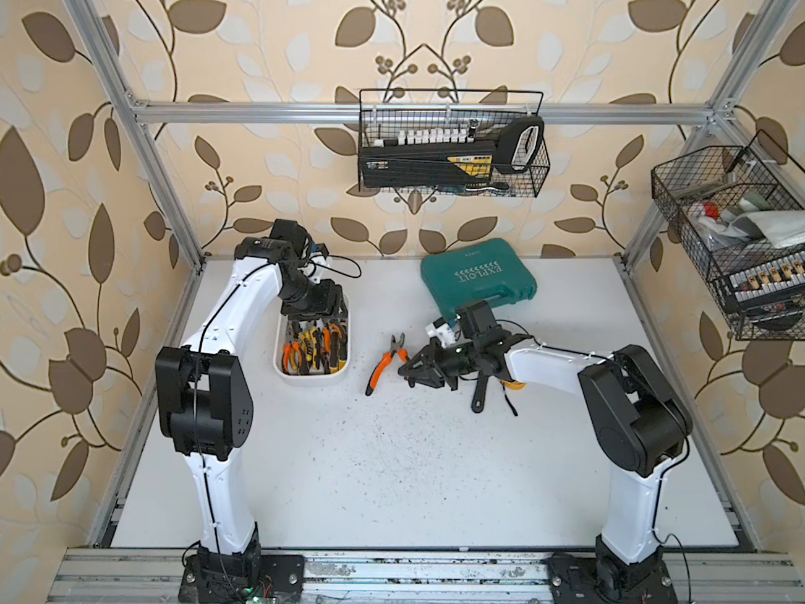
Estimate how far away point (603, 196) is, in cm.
111.4
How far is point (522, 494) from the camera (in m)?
0.849
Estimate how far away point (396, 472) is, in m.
0.875
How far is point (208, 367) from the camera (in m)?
0.533
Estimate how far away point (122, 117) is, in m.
0.926
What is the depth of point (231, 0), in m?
0.802
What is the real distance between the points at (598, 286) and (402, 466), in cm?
69.7
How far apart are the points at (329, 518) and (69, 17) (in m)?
0.996
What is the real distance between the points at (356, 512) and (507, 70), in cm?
88.5
